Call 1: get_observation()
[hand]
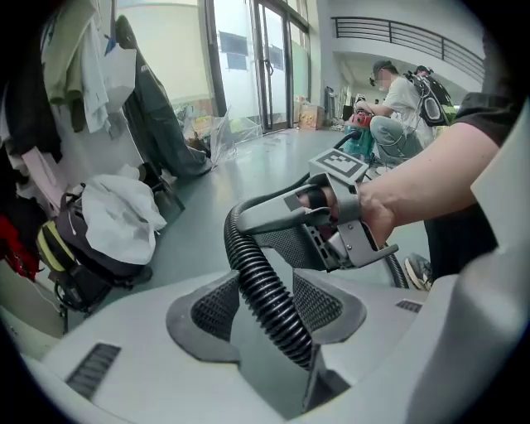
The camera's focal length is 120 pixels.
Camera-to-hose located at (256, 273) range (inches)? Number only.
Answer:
4.2
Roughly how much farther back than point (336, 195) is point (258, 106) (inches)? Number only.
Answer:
57.2
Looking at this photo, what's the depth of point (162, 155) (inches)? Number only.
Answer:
25.1
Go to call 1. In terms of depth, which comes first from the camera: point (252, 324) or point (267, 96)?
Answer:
point (252, 324)
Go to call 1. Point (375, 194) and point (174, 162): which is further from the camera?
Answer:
point (174, 162)
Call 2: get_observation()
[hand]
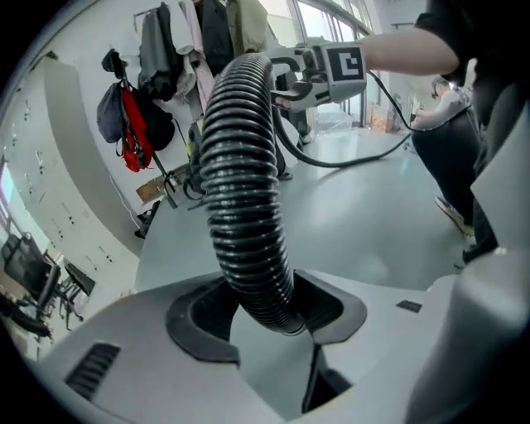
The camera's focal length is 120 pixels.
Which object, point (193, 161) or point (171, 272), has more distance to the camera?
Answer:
point (193, 161)
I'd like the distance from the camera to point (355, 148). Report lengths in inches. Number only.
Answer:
39.3
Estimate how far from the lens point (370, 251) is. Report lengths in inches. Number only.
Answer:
12.0
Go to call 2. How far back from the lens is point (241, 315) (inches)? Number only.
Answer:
10.0
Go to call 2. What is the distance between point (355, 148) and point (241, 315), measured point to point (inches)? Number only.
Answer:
58.2
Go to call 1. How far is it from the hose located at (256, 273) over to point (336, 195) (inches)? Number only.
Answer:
4.3
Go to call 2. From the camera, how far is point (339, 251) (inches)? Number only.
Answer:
13.1
